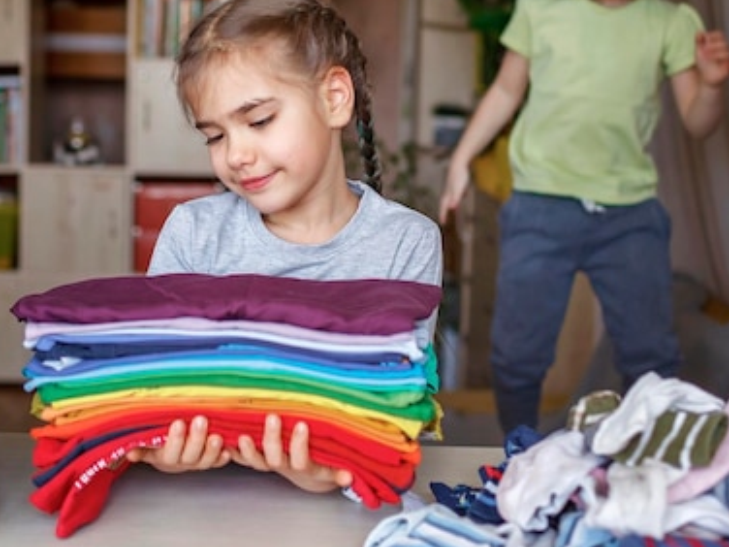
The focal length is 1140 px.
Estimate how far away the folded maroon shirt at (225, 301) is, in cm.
94.7
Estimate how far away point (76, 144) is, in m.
4.60
